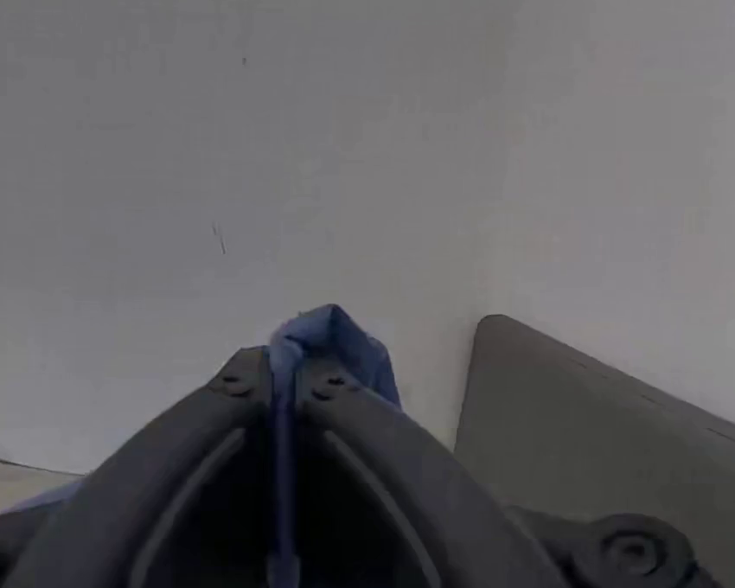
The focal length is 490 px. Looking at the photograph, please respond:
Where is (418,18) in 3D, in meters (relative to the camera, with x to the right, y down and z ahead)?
(0.137, -0.626, 1.015)

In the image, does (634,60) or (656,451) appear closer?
(656,451)

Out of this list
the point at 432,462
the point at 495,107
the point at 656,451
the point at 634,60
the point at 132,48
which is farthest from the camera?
the point at 495,107

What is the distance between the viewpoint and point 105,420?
104.3 centimetres

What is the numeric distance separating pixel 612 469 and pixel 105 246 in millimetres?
1062

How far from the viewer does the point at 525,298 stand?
115.7 cm

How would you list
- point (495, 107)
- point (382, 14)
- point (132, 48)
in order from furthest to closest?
point (495, 107)
point (382, 14)
point (132, 48)

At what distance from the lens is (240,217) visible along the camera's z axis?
1.014m

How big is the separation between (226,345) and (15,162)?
0.621m

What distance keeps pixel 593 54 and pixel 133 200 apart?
3.322 feet

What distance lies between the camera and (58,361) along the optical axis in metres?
0.974

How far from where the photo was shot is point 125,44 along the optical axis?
0.842m

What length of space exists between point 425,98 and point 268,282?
55.0 centimetres

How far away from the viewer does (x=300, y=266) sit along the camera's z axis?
1.082 metres

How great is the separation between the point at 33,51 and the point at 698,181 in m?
1.299

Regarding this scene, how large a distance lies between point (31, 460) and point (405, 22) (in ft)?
4.617

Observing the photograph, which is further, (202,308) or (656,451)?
(202,308)

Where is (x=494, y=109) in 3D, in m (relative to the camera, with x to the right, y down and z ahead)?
(0.322, -0.432, 1.126)

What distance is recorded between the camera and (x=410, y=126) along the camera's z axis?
1.074 metres

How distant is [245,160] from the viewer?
985 millimetres

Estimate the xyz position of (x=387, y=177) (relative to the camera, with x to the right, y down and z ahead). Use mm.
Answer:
(48, -259, 1088)

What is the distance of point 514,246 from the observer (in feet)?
3.891
